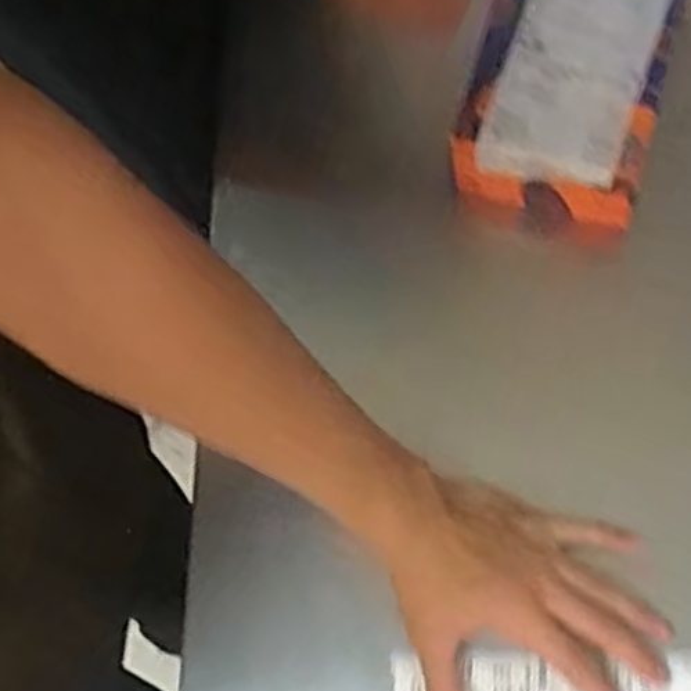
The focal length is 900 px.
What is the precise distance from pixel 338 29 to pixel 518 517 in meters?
0.295

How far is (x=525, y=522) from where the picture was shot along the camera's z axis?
487 mm

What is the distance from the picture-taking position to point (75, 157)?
0.337 meters

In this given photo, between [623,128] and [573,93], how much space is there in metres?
0.035

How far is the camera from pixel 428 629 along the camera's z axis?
0.472 meters

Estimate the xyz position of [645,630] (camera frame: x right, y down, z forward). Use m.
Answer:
(0.165, 0.156, 0.462)

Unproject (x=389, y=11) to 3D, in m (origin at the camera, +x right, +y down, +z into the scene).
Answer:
(0.027, -0.162, 0.498)

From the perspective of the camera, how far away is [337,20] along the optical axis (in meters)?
0.564

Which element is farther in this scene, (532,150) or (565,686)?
(532,150)

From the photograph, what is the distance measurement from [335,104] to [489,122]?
0.343ft

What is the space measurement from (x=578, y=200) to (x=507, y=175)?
44 mm

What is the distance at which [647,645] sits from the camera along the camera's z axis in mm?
460

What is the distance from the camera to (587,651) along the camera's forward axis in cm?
45.7

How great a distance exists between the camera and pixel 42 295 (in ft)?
1.107

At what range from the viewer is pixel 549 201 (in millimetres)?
561

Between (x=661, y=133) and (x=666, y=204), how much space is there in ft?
0.155

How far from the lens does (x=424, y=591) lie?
1.532ft

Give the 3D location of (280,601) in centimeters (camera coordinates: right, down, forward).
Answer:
(-3.6, 14.6, 51.1)

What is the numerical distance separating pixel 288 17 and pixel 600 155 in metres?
0.194

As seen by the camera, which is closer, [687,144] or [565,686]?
[565,686]
